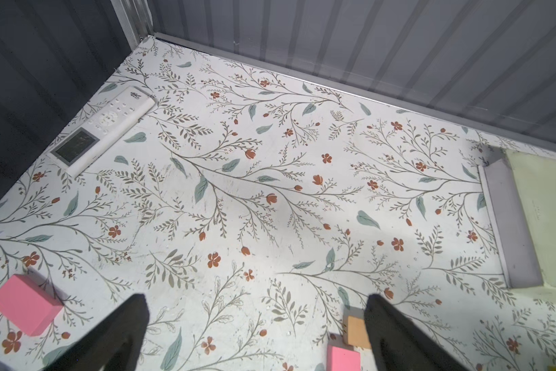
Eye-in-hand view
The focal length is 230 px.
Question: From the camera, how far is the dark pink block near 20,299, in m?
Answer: roughly 0.232 meters

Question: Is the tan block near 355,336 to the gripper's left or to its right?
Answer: right

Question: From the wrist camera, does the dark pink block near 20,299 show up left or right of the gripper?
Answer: left

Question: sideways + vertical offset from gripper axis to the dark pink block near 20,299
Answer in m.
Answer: 0.239 meters left, 0.123 meters down

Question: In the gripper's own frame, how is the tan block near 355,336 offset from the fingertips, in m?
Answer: 0.103 meters right, 0.156 meters down, 0.077 meters forward

